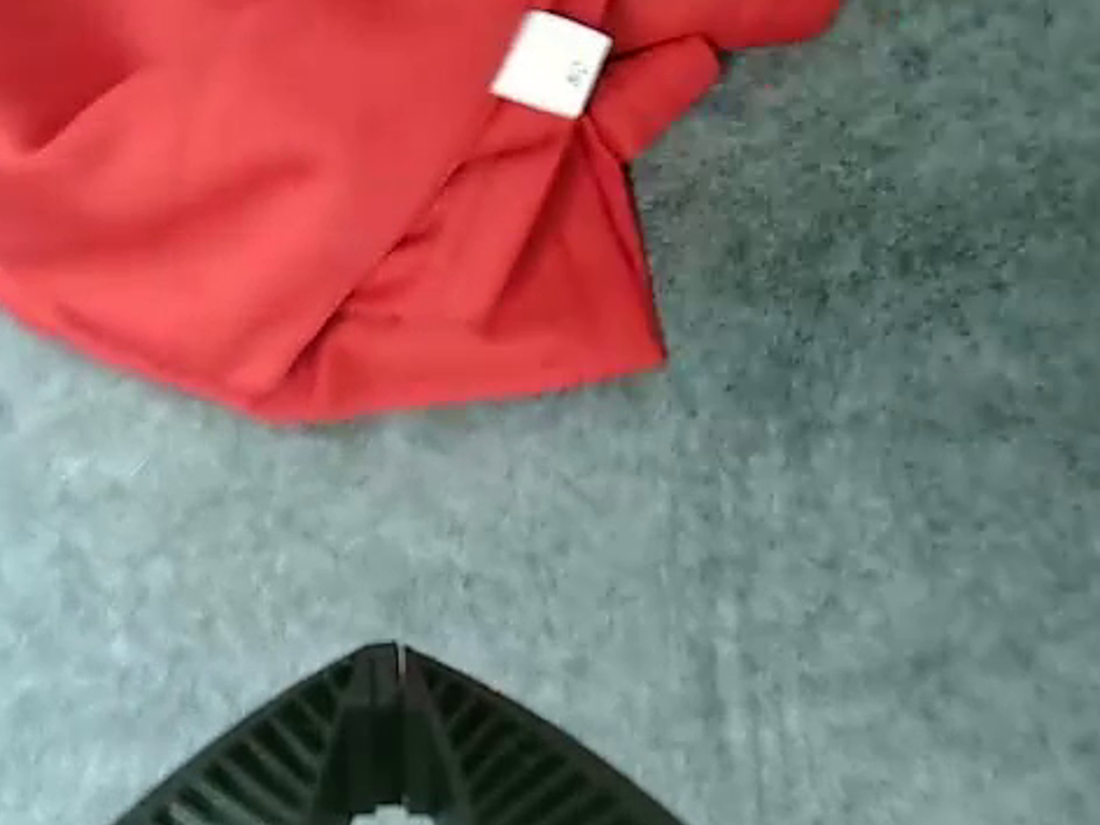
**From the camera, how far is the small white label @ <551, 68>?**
About 18.0 cm from the camera.

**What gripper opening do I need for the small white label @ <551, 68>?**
Around 1.5 cm, I'd say.

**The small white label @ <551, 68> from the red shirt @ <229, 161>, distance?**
Straight line: 5.8 cm.

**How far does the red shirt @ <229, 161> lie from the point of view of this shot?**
Its depth is about 18.5 cm.

